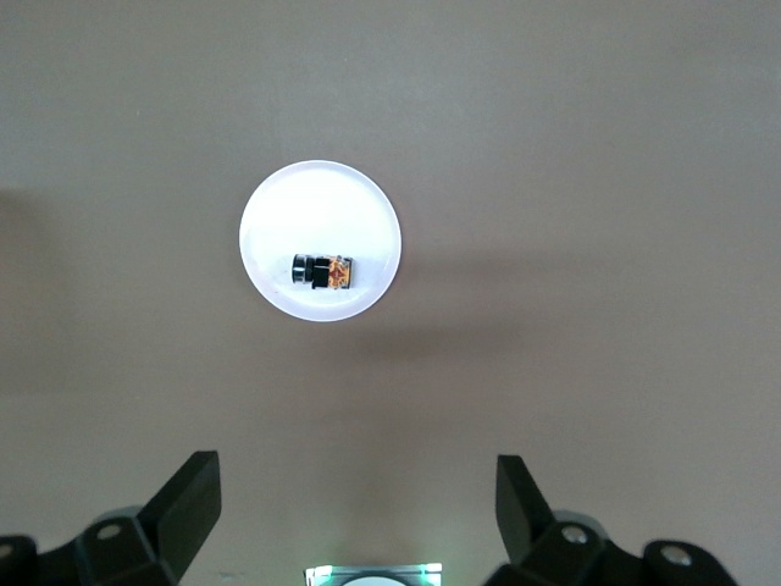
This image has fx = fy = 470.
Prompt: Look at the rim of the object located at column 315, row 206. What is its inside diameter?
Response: 17.4cm

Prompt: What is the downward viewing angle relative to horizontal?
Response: 77 degrees

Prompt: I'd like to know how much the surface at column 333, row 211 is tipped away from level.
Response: 2 degrees

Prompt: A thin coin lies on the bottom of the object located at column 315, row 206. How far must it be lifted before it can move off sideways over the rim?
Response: 1.6cm

